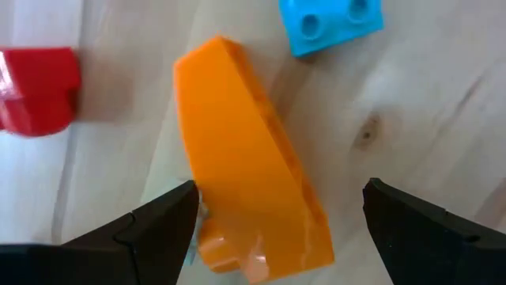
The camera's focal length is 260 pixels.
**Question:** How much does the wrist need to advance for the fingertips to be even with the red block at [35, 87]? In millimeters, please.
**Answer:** approximately 11 mm

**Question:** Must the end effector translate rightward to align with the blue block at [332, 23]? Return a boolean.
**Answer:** true

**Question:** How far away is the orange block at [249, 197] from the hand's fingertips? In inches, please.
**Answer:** approximately 0.7 in

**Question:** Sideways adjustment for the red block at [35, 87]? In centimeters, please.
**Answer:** left: 10.2 cm

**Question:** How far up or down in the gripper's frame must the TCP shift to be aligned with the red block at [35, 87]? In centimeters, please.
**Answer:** up: 4.2 cm

